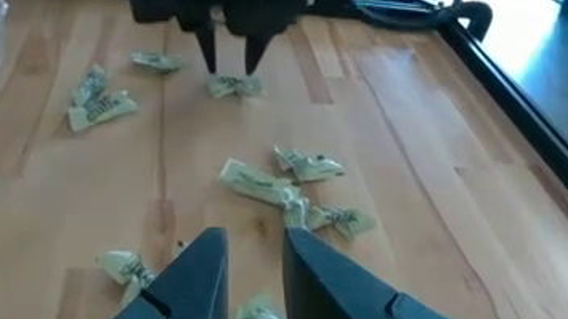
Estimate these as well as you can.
- Work out how far point (411, 286) is from the camera's viewpoint. Tell me briefly.
- Estimated at 35.4 centimetres.
- Work out how far point (81, 234) is from the camera's viewpoint. Tell me briefly.
- Estimated at 32.7 centimetres.
- Work out how far point (206, 31) is from the camera's viewpoint. Tell me briefly.
- Estimated at 43.9 centimetres.
